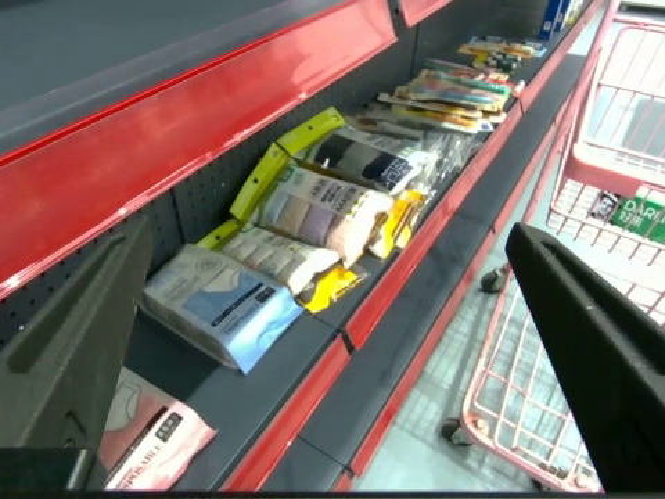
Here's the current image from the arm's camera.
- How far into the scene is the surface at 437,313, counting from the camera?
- About 41.2 inches
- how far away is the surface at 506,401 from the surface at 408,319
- About 11.6 inches
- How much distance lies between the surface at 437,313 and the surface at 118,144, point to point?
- About 37.6 inches
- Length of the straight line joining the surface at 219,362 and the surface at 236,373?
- About 1.1 inches
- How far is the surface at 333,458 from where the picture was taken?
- About 32.5 inches
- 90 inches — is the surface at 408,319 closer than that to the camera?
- Yes
